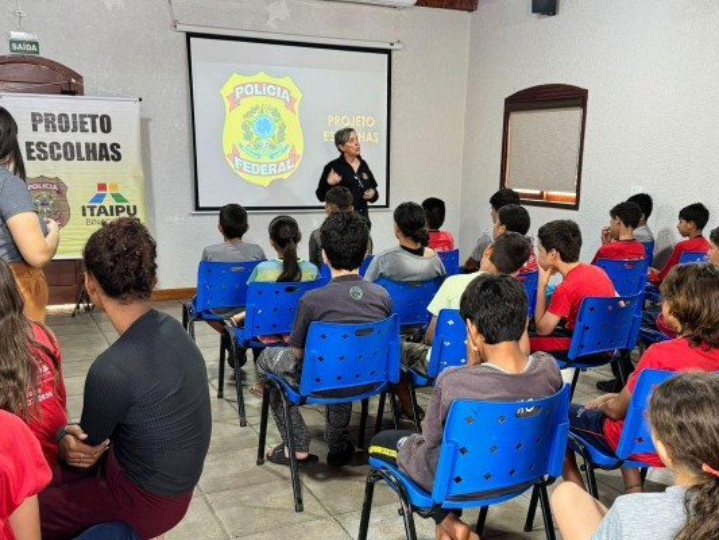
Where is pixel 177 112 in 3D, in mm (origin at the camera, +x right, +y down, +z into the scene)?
(-1759, -1524, 6314)

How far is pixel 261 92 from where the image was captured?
21.5ft

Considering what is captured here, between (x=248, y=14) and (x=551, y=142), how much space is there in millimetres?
3276

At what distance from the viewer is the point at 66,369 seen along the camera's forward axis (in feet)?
14.4

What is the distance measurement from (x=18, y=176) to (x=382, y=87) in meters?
5.05

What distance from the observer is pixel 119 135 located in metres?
5.92

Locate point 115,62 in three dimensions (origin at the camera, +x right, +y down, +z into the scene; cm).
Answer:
(-224, -190, 601)

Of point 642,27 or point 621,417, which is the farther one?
point 642,27

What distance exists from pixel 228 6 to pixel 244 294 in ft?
12.2

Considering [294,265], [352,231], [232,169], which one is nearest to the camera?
[352,231]

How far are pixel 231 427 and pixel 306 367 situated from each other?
1.13 metres

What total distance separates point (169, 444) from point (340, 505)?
4.02 feet

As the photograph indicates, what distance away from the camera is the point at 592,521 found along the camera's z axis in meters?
1.53

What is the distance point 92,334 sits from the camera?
5241 millimetres

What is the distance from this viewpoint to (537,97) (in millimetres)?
6494

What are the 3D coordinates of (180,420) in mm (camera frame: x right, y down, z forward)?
(-447, 376, 1627)

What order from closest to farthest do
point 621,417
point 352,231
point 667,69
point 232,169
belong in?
point 621,417, point 352,231, point 667,69, point 232,169

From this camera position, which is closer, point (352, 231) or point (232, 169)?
point (352, 231)

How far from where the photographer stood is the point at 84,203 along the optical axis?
5902 millimetres

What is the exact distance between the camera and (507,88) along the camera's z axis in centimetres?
691

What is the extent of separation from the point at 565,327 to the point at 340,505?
147 centimetres

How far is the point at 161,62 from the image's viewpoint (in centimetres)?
616
